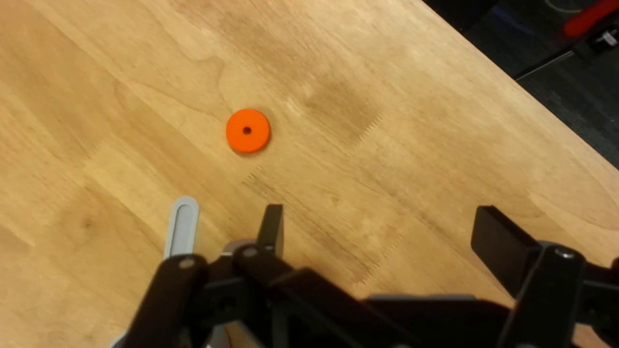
[INFO] camera-to-orange disc distance (meters): 0.299
[INFO] the orange disc grip opening (meters): 0.037
